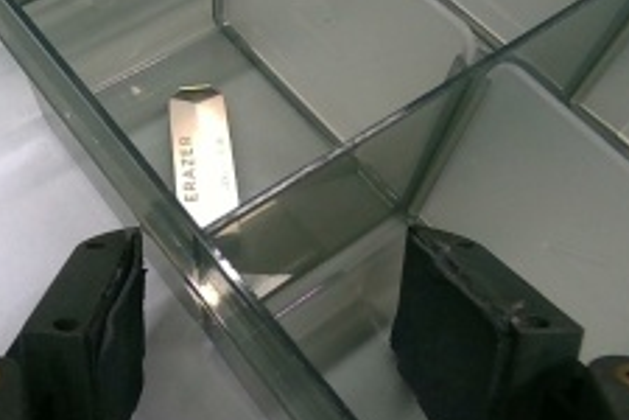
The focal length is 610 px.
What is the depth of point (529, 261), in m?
0.10
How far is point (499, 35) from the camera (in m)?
0.14
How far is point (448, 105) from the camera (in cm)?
8.7
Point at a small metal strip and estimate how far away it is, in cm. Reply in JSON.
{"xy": [202, 158], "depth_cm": 11.9}
